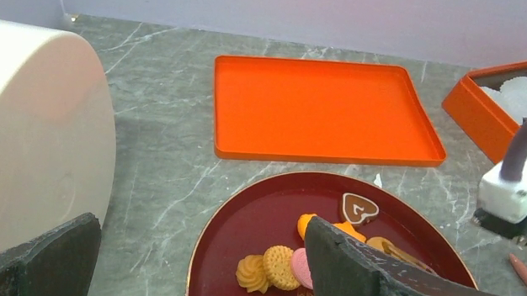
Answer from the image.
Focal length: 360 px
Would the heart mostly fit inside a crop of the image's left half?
no

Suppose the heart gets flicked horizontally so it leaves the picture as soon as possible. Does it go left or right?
right

